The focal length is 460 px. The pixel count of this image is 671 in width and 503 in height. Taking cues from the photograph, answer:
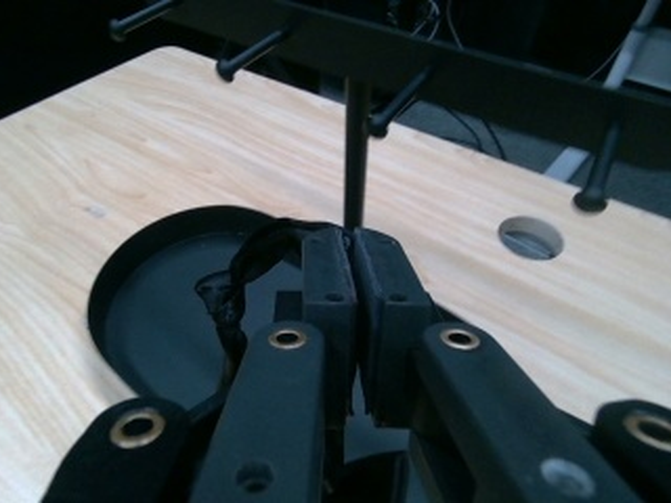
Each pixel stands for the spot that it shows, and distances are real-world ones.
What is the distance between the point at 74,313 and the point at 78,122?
27.8cm

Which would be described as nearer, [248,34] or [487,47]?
[248,34]

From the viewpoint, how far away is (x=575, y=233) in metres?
0.375

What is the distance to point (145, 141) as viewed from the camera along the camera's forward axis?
1.533 ft

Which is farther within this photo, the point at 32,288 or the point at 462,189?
the point at 462,189

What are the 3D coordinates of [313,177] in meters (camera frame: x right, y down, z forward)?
(-0.021, -0.069, 0.425)

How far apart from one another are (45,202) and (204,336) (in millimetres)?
227

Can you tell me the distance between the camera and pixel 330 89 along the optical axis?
172.6 cm

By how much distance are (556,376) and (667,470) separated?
0.262m

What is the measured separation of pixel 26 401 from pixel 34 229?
0.549 ft

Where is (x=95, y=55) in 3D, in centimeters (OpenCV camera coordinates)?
(-59.9, -48.9, 109.7)

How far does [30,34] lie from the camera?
927mm

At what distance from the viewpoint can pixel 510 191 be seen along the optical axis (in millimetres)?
410

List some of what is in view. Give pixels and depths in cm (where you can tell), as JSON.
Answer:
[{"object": "black cord", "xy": [248, 260]}, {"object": "tray", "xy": [149, 304], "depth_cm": 32.0}]

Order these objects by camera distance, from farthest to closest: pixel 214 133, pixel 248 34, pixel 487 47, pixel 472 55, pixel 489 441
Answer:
pixel 487 47
pixel 214 133
pixel 248 34
pixel 472 55
pixel 489 441

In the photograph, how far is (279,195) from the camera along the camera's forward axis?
40.6 centimetres

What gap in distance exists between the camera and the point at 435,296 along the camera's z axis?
12.99 inches

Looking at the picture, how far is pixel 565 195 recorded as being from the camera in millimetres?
406
